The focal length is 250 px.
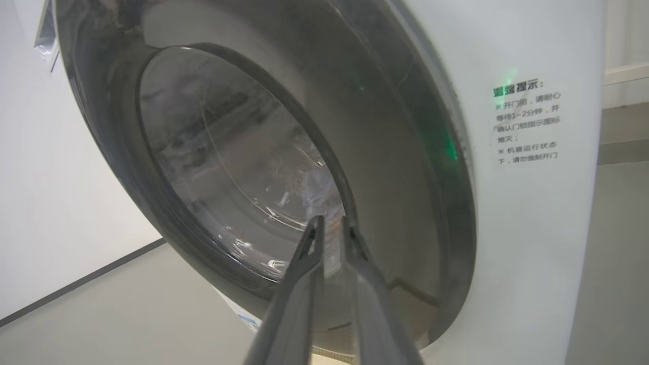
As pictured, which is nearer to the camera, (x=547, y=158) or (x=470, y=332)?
(x=547, y=158)

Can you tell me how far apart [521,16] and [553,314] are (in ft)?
0.60

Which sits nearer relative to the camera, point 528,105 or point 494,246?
point 528,105

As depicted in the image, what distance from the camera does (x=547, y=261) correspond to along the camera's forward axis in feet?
0.47

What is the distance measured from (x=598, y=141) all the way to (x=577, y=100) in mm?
23

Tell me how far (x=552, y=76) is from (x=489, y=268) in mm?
121

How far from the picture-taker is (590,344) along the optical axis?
1.186 feet

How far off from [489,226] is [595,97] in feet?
0.27

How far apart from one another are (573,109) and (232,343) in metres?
0.81

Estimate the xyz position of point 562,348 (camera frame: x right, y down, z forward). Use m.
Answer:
(0.172, 0.121, 0.171)

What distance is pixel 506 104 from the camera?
11.5 cm

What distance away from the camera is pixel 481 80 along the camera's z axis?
11.5 cm

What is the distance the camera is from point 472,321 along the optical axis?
0.641 ft

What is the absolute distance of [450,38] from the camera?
0.369 feet

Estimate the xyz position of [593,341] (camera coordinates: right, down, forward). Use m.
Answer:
(0.421, 0.250, 0.362)

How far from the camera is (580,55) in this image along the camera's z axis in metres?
0.10

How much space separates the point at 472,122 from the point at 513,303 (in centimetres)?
13.6

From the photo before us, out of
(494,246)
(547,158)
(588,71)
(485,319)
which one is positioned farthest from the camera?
(485,319)

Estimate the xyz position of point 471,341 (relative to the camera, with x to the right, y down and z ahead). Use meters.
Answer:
(0.125, 0.137, 0.210)

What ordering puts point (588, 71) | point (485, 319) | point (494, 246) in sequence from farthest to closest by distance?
point (485, 319) → point (494, 246) → point (588, 71)

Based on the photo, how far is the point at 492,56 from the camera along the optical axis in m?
0.11

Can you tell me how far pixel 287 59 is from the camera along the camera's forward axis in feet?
0.37

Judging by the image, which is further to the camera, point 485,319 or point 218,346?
point 218,346
